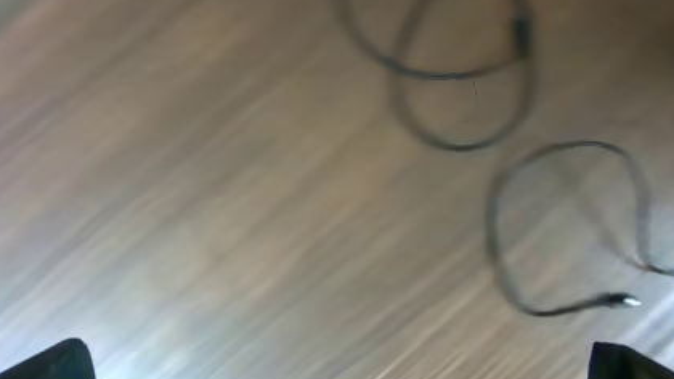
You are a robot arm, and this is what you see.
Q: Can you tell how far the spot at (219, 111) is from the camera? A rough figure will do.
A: About 0.50 meters.
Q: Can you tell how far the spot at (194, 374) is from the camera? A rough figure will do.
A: About 0.47 meters.
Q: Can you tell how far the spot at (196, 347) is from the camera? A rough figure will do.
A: About 0.47 meters.
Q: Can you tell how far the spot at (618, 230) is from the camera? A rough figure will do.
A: About 0.44 meters.
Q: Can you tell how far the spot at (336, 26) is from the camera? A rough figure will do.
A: About 0.49 meters.
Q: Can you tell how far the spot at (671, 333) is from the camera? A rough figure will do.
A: About 0.42 meters.
